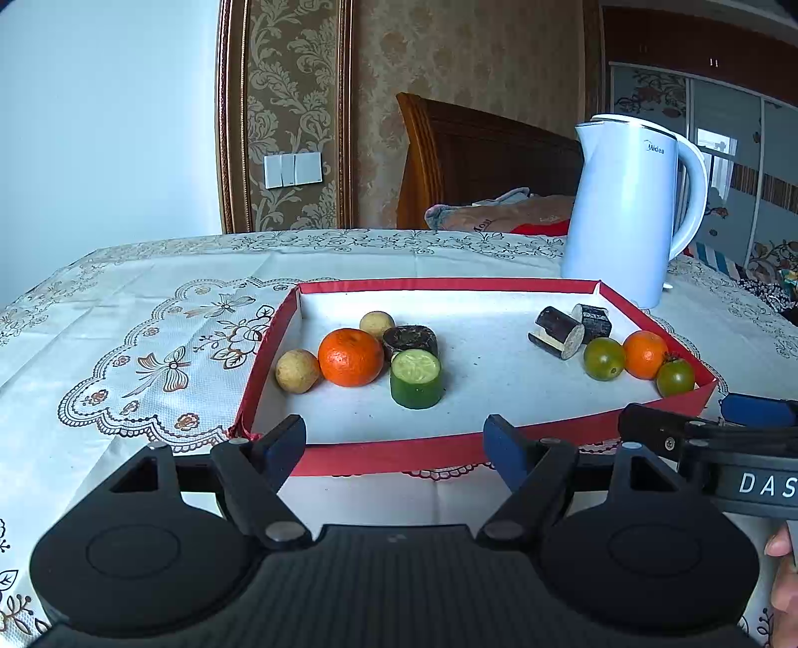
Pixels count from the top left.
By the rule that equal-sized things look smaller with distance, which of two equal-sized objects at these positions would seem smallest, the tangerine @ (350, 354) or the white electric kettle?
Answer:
the white electric kettle
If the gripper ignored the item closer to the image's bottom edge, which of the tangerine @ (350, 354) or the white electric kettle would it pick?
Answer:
the white electric kettle
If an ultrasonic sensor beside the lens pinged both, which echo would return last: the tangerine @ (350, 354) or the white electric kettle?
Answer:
the white electric kettle
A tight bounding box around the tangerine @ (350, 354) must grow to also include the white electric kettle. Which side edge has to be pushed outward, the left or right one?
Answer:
right
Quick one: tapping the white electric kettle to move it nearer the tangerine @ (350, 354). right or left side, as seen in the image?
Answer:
right
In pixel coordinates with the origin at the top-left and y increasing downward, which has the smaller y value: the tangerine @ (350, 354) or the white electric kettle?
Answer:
the white electric kettle
